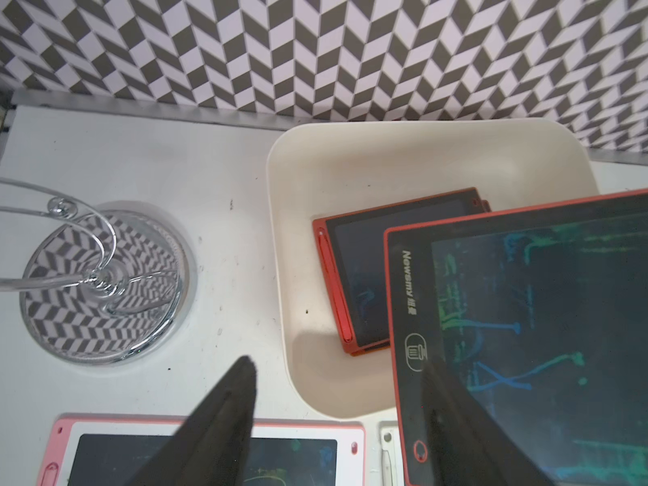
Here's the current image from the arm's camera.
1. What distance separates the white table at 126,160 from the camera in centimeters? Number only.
33.1
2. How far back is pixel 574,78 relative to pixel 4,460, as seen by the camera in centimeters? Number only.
10.6
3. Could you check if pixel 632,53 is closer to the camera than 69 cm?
yes
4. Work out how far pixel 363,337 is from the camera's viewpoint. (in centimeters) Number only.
29.2
